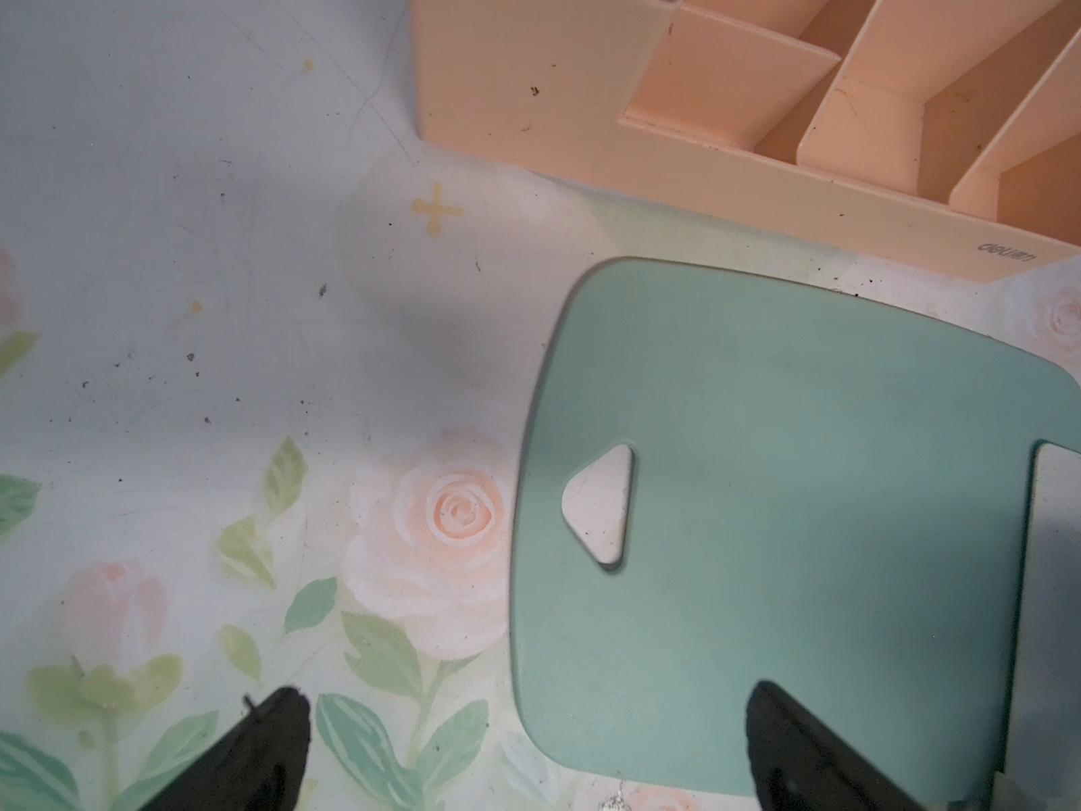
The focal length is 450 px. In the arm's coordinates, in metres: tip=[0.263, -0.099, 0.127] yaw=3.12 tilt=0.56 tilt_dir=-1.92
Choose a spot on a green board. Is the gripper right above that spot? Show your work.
Green board: pixel (834, 429)
Going straight down, the gripper lands at: (482, 546)
Offset right in the picture ≈ 0.190 m
Offset up in the picture ≈ 0.051 m
Picture right, in the arm's axes = (cos(yaw), sin(yaw)) = (cos(3.12), sin(3.12)) = (-1.000, 0.022)
Picture up, in the arm's axes = (-sin(yaw), cos(yaw)) = (-0.022, -1.000)
Move = offset right · picture right + offset up · picture up = 0.190 · (-1.000, 0.022) + 0.051 · (-0.022, -1.000) = (-0.191, -0.047) m
Target = tip + move = (0.263, -0.099) + (-0.191, -0.047) = (0.072, -0.146) m
Distance to move = √((-0.191)² + (-0.047)²) = 0.197 m
Lined up (within 0.02 m)? 0.197 ≥ 0.02, so no
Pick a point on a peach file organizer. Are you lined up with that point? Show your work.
Peach file organizer: pixel (947, 136)
Going straight down, the gripper lands at: (482, 546)
Offset right in the picture ≈ 0.218 m
Offset up in the picture ≈ 0.181 m
Picture right, in the arm's axes = (cos(yaw), sin(yaw)) = (cos(3.12), sin(3.12)) = (-1.000, 0.022)
Picture up, in the arm's axes = (-sin(yaw), cos(yaw)) = (-0.022, -1.000)
Move = offset right · picture right + offset up · picture up = 0.218 · (-1.000, 0.022) + 0.181 · (-0.022, -1.000) = (-0.222, -0.176) m
Target = tip + move = (0.263, -0.099) + (-0.222, -0.176) = (0.041, -0.275) m
Distance to move = √((-0.222)² + (-0.176)²) = 0.283 m
Lined up (within 0.02 m)? 0.283 ≥ 0.02, so no
